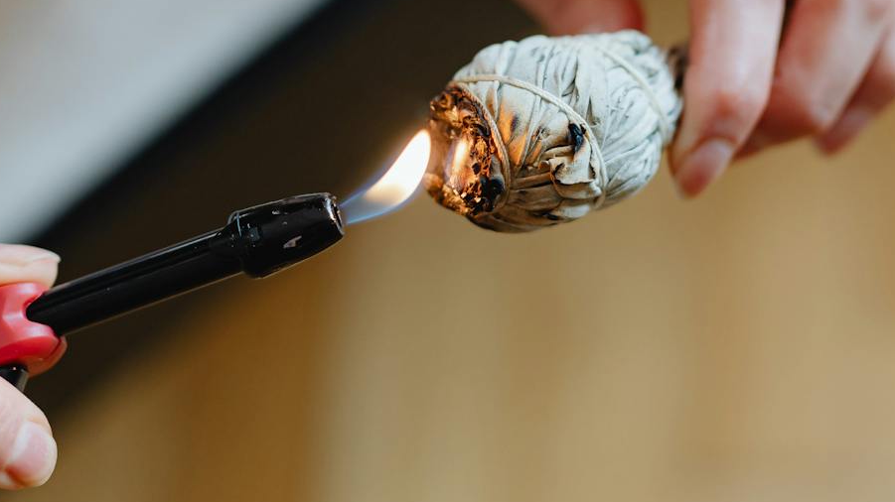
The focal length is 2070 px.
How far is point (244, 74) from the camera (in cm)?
55.5
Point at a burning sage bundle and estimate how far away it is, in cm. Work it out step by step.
Position in the image: (553, 127)
Edge pixels: (429, 181), (677, 79)
Apparent span = √((677 − 429)² + (181 − 79)²) = 268 px
Real span ≈ 4.9 cm
Distance = focal length × real span ÷ apparent span = 2070 × 4.9 ÷ 268 = 37.8 cm
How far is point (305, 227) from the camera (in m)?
0.338
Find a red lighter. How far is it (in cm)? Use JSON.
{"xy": [76, 307], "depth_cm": 34.0}
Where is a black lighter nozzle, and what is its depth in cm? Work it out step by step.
Position in the image: (197, 260)
Edge pixels: (33, 317), (338, 211)
Apparent span = √((338 − 33)² + (317 − 211)²) = 323 px
Real span ≈ 5.3 cm
Distance = focal length × real span ÷ apparent span = 2070 × 5.3 ÷ 323 = 34.0 cm
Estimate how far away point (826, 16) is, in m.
0.437
